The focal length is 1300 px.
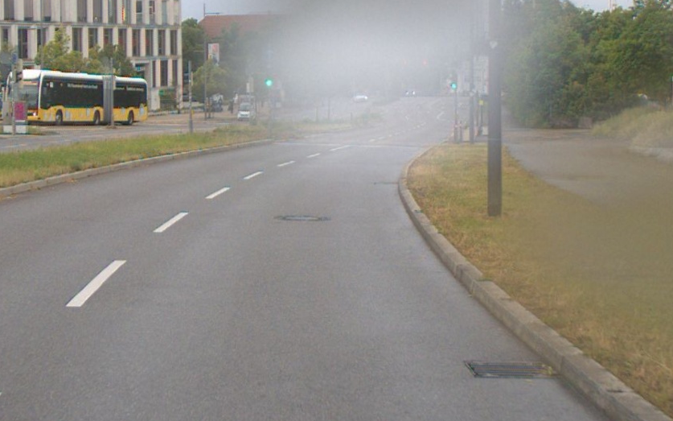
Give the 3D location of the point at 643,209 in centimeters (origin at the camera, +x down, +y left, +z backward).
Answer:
(-3, -423, -1833)

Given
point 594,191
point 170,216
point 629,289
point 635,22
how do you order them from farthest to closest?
point 635,22, point 594,191, point 170,216, point 629,289

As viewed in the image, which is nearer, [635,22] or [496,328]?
[496,328]

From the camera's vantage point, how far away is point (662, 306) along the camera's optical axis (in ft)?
31.7

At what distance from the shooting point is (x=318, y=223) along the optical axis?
18317 millimetres

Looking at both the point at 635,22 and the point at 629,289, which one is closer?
the point at 629,289

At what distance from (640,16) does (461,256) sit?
58.4m

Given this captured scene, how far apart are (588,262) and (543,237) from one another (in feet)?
7.77

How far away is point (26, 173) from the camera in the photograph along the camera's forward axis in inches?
1009

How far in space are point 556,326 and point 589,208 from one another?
372 inches

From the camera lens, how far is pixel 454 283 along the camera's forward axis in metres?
12.0

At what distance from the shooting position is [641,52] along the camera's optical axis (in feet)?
223

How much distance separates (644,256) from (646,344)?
456cm

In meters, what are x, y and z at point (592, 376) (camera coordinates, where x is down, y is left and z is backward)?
(0.87, -1.43, -7.48)

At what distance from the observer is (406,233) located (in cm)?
1688

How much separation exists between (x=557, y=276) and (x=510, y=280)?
0.51m

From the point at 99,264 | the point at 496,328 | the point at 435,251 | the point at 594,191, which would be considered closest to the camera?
the point at 496,328

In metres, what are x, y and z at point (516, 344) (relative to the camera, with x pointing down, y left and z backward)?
(0.85, -1.20, -8.90)

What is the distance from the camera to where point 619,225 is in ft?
51.3

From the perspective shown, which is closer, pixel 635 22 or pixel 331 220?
pixel 331 220

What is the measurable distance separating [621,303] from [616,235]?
493 cm

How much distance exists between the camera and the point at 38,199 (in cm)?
2119

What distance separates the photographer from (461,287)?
11688 mm
